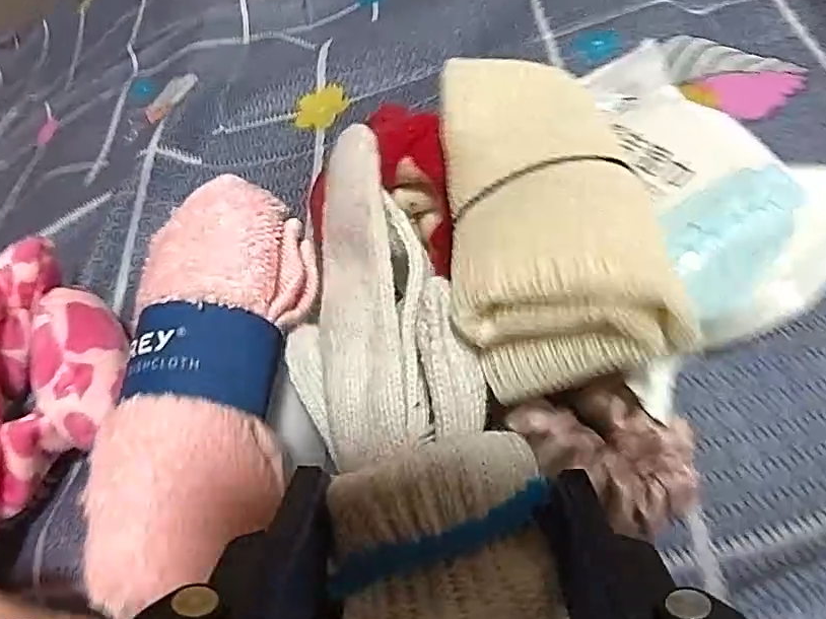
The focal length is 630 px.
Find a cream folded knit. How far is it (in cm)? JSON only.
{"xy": [546, 237], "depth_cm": 12.1}
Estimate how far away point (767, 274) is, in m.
0.13
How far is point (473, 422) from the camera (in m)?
0.12
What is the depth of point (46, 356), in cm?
18.1
